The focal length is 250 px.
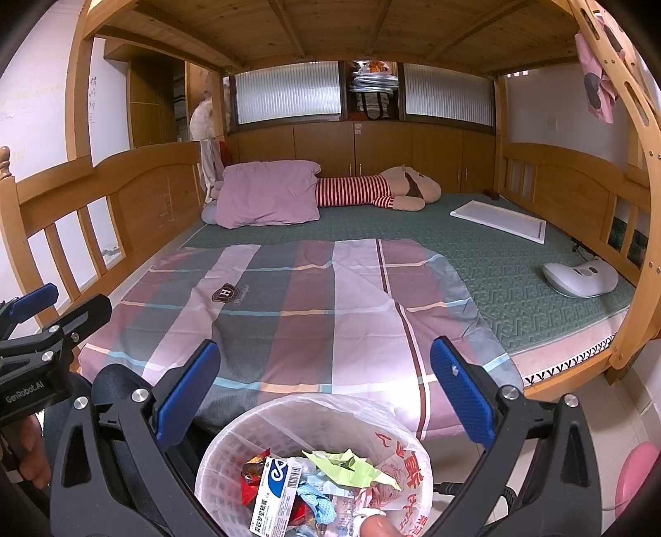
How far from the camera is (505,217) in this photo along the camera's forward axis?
1.08 m

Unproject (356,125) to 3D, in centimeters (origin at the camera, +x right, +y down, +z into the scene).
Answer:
(18.3, -90.3, 142.7)

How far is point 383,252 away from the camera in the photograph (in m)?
0.80

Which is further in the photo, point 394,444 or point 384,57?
point 384,57

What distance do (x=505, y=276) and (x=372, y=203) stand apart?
0.81 m

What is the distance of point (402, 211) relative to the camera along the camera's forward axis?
1191 millimetres

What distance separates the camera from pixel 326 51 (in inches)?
43.21

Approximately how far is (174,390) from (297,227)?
1.02 metres

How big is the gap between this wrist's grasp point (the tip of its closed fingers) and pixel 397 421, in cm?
22.8

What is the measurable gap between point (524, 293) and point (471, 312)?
22.5cm

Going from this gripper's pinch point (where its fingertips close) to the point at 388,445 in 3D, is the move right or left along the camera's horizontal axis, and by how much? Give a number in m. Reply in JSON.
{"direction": "right", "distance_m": 0.080}

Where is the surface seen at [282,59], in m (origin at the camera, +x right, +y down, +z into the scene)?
(-0.274, -1.268, 1.145)

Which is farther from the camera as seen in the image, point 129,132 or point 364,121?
point 129,132

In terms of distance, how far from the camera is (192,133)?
4.551 ft

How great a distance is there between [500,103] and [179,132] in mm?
3447

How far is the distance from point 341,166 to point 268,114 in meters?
0.62

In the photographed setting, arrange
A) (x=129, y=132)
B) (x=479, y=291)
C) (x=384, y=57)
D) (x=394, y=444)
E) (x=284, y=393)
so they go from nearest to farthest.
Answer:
(x=394, y=444), (x=284, y=393), (x=479, y=291), (x=384, y=57), (x=129, y=132)

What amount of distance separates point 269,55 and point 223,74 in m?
0.37

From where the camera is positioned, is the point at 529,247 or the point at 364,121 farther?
the point at 364,121

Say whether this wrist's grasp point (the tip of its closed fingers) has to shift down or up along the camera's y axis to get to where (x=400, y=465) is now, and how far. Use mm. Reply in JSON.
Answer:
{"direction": "down", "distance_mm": 216}

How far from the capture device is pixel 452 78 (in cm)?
122.9

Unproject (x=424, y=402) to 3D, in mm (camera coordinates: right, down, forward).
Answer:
(157, 219, 351)

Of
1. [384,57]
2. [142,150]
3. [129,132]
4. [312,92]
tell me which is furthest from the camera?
[129,132]

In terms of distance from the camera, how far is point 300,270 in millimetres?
733

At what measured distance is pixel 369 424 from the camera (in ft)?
0.93

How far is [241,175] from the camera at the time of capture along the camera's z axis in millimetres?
1188

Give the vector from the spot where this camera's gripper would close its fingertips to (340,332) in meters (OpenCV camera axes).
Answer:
(0.025, 0.093, 0.373)
